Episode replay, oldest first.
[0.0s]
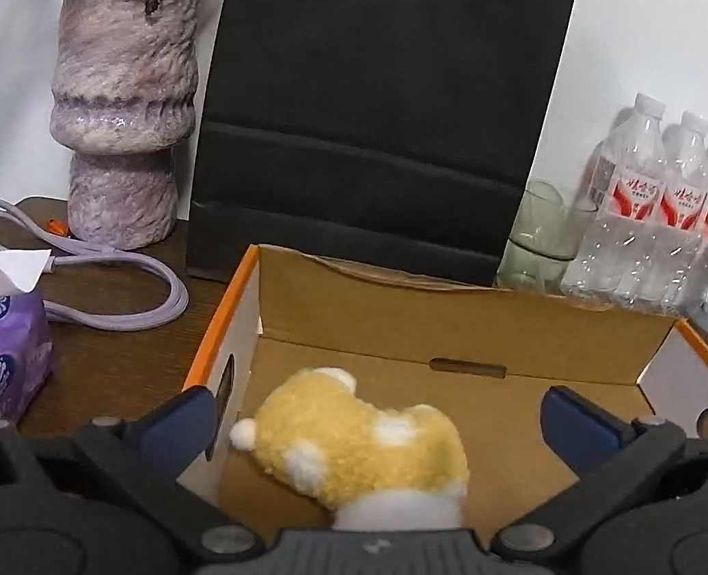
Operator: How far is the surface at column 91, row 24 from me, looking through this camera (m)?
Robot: approximately 0.315 meters
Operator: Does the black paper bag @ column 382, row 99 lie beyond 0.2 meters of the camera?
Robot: yes
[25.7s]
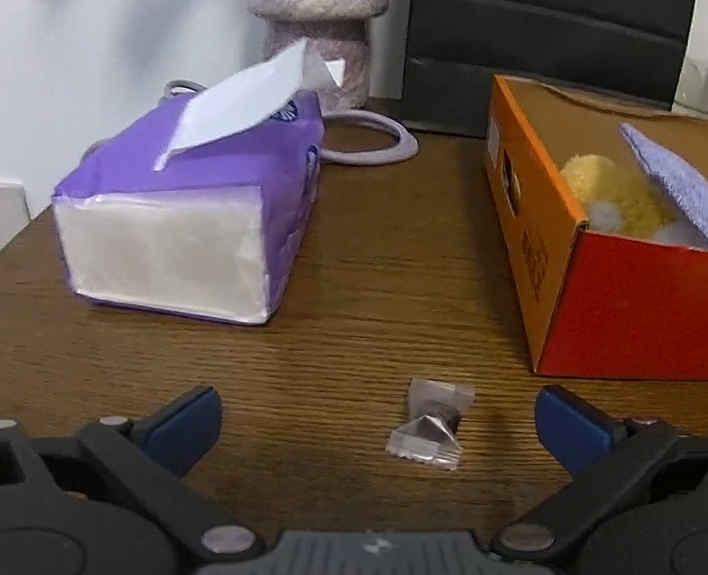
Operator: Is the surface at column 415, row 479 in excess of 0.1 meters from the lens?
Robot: yes
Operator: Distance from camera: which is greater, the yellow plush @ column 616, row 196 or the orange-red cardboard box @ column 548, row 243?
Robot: the yellow plush
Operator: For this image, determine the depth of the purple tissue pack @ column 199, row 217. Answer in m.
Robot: approximately 0.190 meters
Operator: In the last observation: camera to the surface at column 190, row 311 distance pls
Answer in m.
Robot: approximately 0.222 meters
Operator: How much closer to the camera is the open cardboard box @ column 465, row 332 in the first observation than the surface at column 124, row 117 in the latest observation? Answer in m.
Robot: 0.247 meters
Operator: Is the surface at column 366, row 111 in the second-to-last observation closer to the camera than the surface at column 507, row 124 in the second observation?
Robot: no
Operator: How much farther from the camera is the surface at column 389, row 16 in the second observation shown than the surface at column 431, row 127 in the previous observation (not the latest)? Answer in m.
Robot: 0.116 meters
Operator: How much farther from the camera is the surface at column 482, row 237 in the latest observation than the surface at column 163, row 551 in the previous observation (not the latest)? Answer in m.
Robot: 0.240 meters
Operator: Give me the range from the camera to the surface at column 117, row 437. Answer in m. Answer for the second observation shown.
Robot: approximately 0.088 meters
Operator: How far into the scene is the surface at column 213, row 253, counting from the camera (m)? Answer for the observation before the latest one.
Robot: approximately 0.408 meters
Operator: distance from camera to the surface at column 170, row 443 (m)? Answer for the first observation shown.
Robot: approximately 0.111 meters
